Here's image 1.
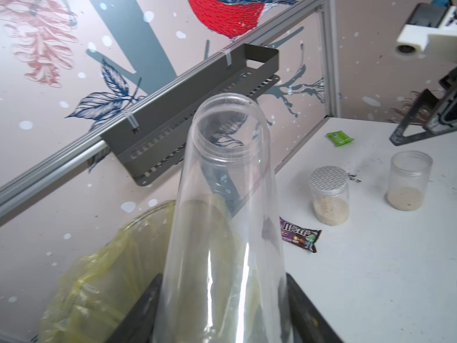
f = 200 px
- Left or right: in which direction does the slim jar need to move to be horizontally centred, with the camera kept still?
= left
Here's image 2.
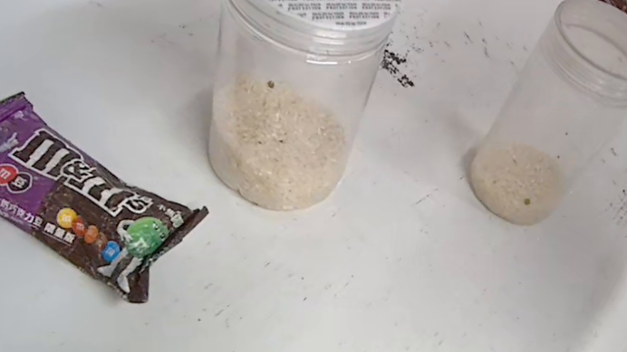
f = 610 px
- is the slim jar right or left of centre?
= right
